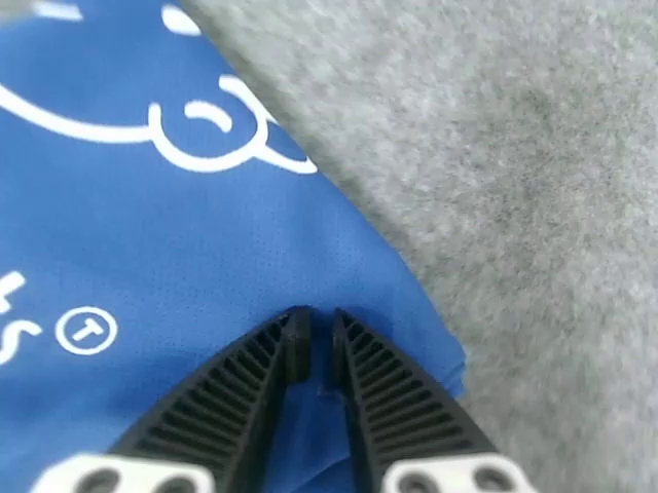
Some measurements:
### Depth of the point at (184, 450) from the viewer?
A) 0.080 meters
B) 0.017 meters
C) 0.173 meters
D) 0.037 meters
A

### I'd like the distance from the camera to the point at (595, 99).
A) 0.160 meters
B) 0.037 meters
C) 0.077 meters
A

### How far off is the point at (304, 423) from whoever took this picture?
A) 0.217 meters
B) 0.131 meters
B

### How far is the point at (322, 311) from me, looking through this camera?
A) 0.051 meters
B) 0.082 meters
C) 0.131 meters
C

### What depth does the camera see the point at (244, 231) at?
A) 0.261 meters
B) 0.129 meters
C) 0.064 meters
D) 0.528 meters
B

### If you measured straight from the point at (595, 99) to the point at (184, 450) with a ruler, what would you get?
A) 0.164 meters
B) 0.266 meters
A

